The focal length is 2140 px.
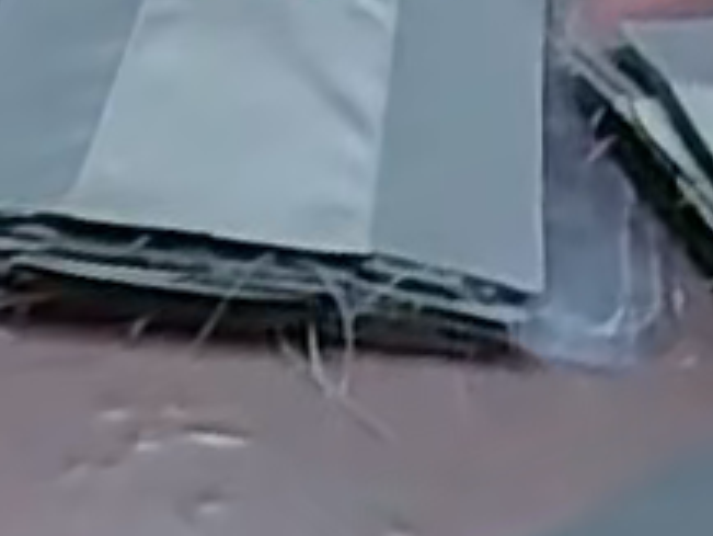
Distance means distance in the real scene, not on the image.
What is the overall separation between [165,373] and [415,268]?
72 millimetres

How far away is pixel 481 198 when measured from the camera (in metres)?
0.589

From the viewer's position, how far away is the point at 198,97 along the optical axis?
0.629m

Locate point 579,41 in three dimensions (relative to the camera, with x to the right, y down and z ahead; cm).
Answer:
(7.1, -7.2, 68.1)

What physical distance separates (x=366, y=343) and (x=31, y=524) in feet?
0.343

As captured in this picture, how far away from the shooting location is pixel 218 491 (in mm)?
525

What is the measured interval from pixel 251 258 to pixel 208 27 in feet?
0.410

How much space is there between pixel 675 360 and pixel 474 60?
12.5 cm

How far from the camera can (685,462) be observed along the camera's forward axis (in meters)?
0.526

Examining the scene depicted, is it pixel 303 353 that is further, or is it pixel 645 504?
pixel 303 353

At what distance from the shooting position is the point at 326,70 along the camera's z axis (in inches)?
25.17

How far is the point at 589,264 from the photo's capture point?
23.56 inches

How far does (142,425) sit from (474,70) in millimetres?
167

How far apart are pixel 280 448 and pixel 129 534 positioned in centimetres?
5.0

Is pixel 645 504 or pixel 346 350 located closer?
pixel 645 504

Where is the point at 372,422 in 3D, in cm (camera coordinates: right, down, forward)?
(0.4, 3.9, 54.9)

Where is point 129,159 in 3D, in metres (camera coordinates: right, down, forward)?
(-0.063, -0.030, 0.592)

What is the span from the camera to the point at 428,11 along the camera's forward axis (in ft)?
2.225

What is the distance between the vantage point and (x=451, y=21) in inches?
26.48

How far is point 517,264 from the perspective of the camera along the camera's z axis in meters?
0.577
